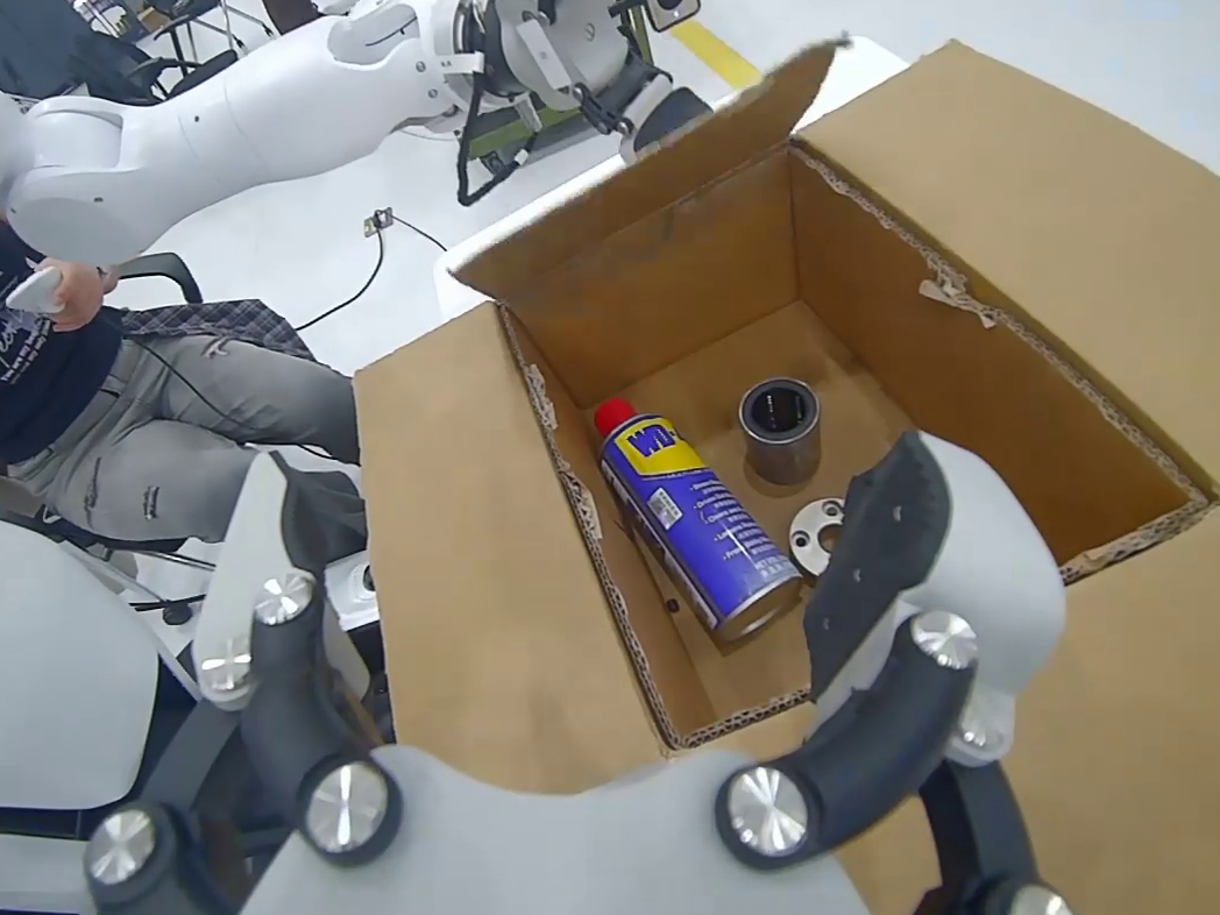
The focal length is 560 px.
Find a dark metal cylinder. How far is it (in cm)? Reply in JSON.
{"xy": [780, 411], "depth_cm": 38.8}
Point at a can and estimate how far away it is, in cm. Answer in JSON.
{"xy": [723, 561], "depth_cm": 33.6}
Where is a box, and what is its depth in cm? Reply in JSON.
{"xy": [971, 257], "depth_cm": 27.0}
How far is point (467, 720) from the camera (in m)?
0.26
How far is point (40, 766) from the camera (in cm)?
32.5
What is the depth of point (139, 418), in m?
0.78
